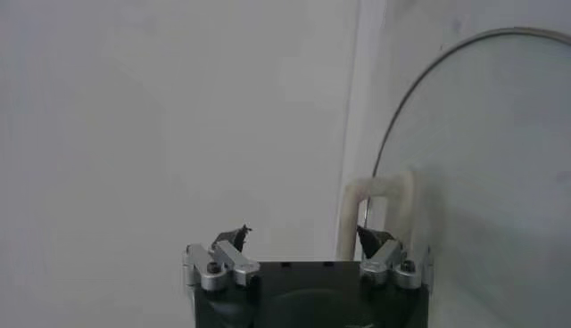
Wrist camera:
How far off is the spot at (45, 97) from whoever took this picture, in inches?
18.3 in.
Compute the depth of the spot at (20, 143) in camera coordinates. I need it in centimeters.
46.3 cm.
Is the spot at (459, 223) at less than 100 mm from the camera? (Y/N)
N.
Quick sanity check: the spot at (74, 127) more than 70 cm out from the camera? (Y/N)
N.
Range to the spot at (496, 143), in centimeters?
15.5 cm.
